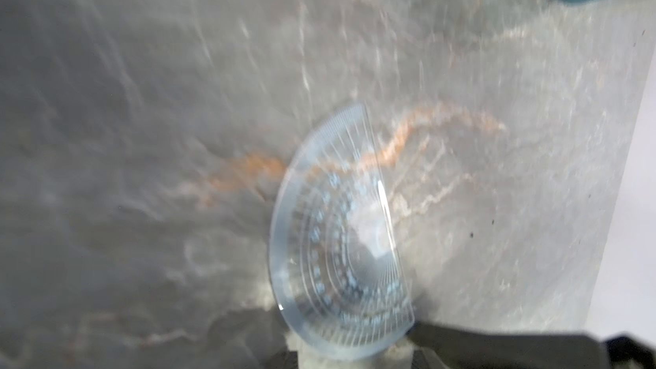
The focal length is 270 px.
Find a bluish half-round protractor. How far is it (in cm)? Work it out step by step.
Pixel: (340, 289)
Endpoints: (308, 135), (355, 358)
Size in pixels = √((355 − 308)² + (358 − 135)²) = 228 px
Physical size ≈ 9.1 cm
Distance from the camera = focal length × physical size ÷ size in pixels = 270 × 9.1 ÷ 228 = 10.8 cm
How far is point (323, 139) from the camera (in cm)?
9.1
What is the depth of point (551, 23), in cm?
18.6
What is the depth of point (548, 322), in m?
0.321
